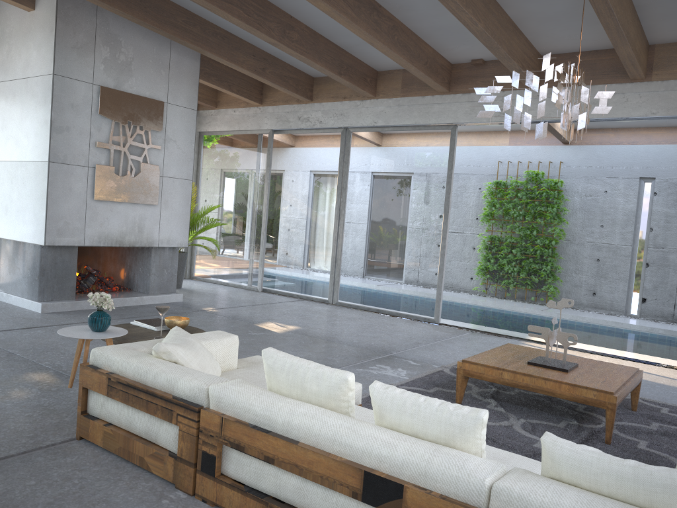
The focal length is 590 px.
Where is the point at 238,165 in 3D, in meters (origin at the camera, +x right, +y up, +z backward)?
(-1.76, 1.56, -10.27)

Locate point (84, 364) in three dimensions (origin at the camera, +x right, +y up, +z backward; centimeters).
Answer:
(-141, -61, -324)

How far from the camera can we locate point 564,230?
11114 mm

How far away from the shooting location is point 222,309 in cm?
785

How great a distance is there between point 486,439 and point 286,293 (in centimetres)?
628

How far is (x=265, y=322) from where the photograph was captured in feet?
23.6

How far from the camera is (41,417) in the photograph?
3.53m

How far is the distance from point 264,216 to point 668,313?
23.4 feet

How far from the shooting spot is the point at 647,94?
255 inches

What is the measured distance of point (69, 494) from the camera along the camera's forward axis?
2.63m

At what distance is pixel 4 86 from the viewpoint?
7.14 m

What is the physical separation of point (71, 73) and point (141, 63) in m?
0.97

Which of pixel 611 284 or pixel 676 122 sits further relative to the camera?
pixel 611 284

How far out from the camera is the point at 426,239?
27.0ft

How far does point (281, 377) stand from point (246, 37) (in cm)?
626

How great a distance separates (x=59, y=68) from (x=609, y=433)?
21.2ft

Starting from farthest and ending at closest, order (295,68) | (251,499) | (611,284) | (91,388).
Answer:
(611,284)
(295,68)
(91,388)
(251,499)

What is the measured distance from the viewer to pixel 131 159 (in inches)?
290

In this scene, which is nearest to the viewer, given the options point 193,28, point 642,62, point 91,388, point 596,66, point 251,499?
point 251,499

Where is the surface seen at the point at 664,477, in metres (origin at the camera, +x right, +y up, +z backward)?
(0.98, -0.67, -1.77)

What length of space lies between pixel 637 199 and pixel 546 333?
7.11m

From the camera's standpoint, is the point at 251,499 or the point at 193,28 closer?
the point at 251,499

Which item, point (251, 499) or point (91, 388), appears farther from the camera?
point (91, 388)
